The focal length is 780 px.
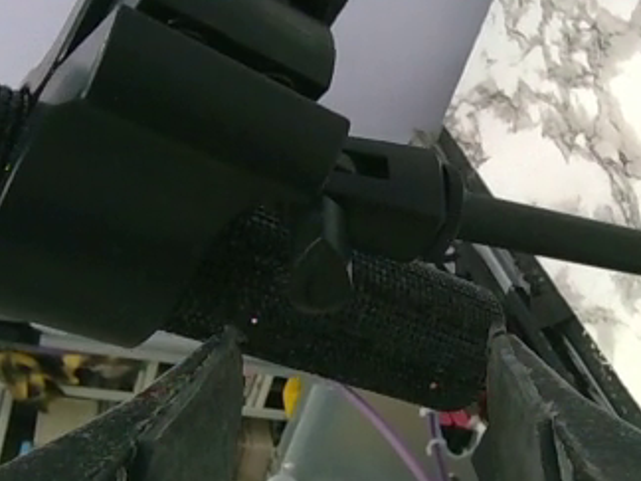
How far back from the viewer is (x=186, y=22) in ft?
0.386

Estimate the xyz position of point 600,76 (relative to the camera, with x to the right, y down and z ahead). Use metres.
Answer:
(0.193, -0.114, 0.521)

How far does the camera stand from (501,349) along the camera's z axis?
128mm

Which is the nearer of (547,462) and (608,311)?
(547,462)

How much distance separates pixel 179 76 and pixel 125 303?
0.192ft

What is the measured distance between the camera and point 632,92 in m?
0.484

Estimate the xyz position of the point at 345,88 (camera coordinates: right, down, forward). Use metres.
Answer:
(0.026, -0.151, 0.775)

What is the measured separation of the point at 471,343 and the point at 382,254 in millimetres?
47

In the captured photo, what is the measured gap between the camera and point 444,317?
0.619ft

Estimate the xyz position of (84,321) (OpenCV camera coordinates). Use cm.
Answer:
(-4.6, 1.6, 15.7)

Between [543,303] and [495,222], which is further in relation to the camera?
[543,303]

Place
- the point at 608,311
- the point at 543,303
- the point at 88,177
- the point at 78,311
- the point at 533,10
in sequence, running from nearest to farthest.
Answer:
the point at 88,177 → the point at 78,311 → the point at 608,311 → the point at 543,303 → the point at 533,10

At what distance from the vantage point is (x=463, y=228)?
16.4cm

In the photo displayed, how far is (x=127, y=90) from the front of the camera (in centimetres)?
11.0

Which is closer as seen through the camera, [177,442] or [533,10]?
[177,442]

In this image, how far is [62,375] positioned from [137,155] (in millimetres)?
2494

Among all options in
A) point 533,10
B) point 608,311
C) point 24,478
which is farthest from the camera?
point 533,10

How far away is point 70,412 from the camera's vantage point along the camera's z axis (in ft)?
8.246

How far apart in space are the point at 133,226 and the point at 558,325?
0.437 m

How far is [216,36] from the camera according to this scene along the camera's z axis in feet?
0.394

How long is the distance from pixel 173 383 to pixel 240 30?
54 millimetres

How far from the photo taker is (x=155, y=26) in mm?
110
